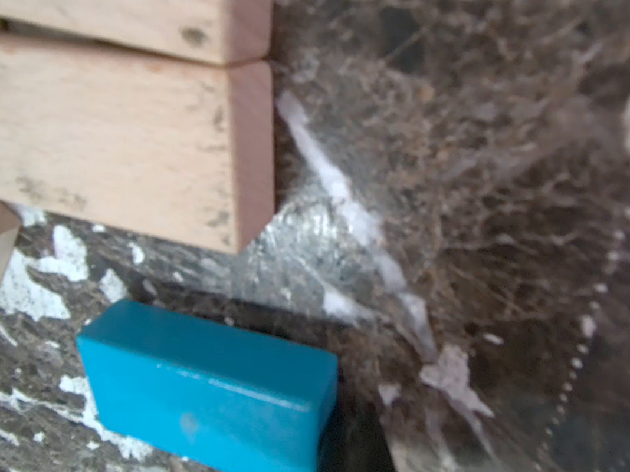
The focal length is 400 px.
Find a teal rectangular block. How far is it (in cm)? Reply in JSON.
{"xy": [206, 393], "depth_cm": 8.4}
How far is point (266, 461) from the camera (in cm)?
8.8
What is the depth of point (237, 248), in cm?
6.9
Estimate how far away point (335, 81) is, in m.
0.069
